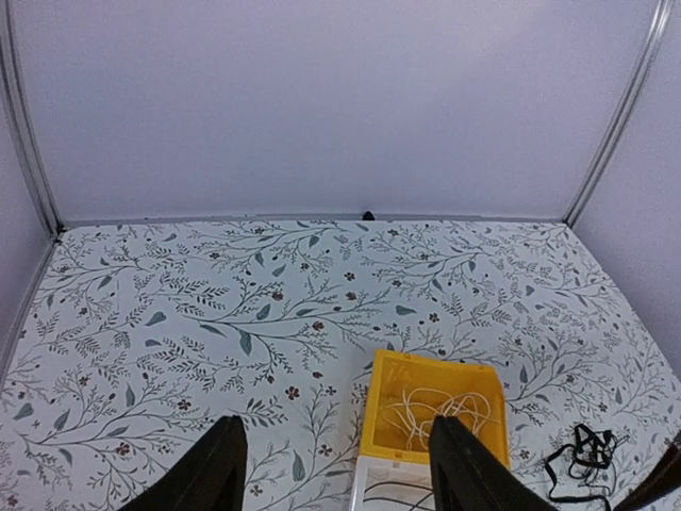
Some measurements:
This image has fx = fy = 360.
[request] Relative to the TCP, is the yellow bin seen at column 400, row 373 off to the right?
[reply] Yep.
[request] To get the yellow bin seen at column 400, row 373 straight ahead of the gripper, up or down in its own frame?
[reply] down
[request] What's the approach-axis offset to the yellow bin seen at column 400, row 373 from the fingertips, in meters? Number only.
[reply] 0.219
